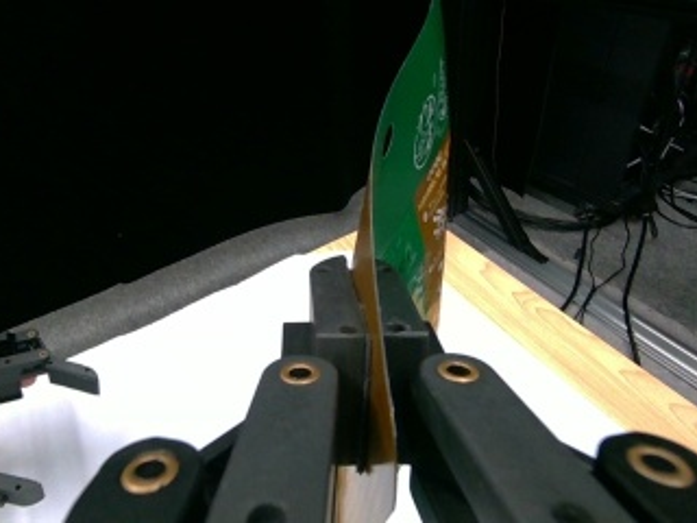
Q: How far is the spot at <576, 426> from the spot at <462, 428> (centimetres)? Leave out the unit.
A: 37.6
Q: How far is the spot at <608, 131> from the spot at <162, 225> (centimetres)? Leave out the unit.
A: 138.8
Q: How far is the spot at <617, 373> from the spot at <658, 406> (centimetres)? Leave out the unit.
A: 3.8
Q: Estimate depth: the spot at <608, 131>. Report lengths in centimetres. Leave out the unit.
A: 150.2
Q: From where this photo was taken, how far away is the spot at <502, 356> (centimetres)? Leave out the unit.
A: 43.7
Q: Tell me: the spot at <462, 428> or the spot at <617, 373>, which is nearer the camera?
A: spot at <462, 428>
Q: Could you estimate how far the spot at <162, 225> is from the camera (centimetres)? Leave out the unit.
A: 139.4
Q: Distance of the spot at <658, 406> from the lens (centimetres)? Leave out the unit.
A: 40.9
